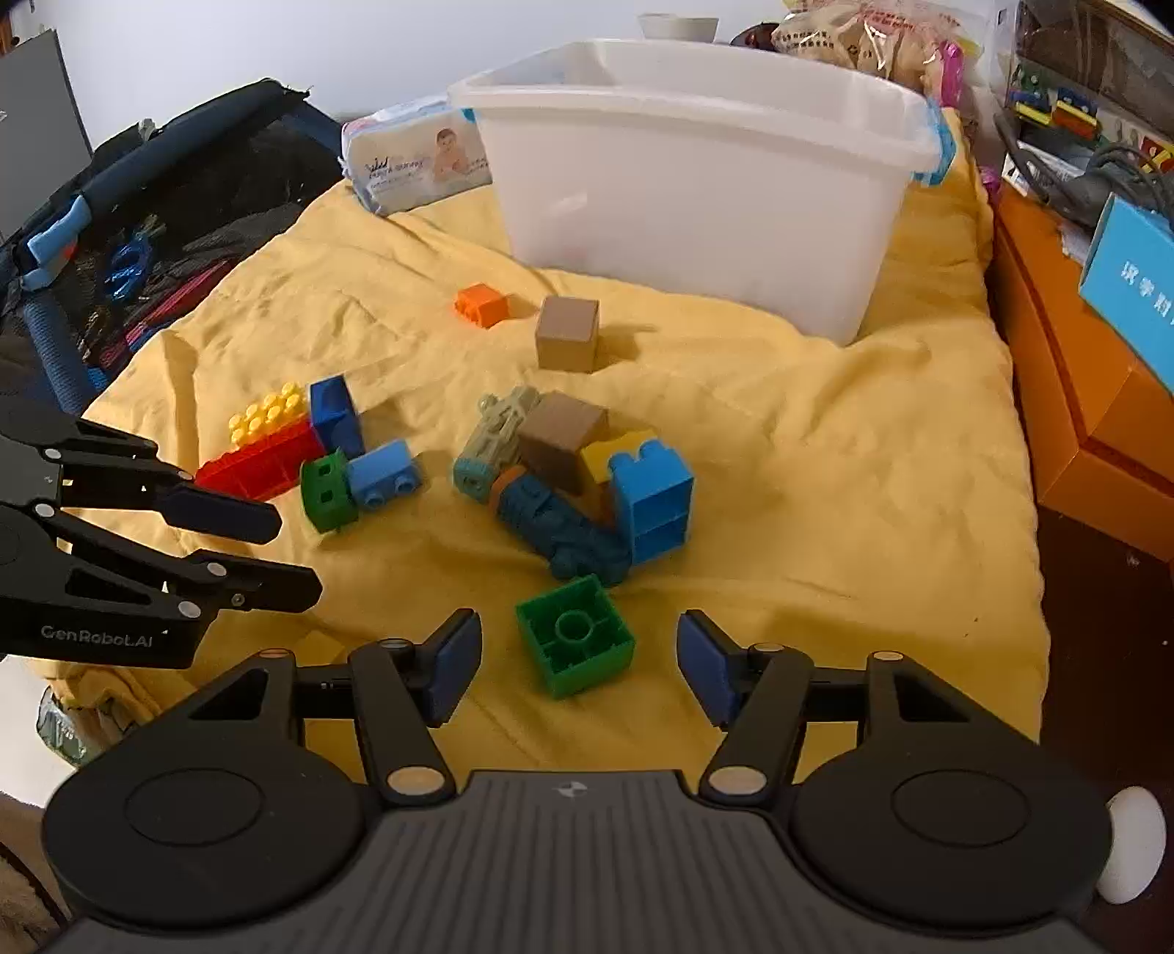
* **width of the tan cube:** 0.031 m
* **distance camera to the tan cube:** 0.261 m
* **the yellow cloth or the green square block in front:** the green square block
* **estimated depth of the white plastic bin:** 0.239 m
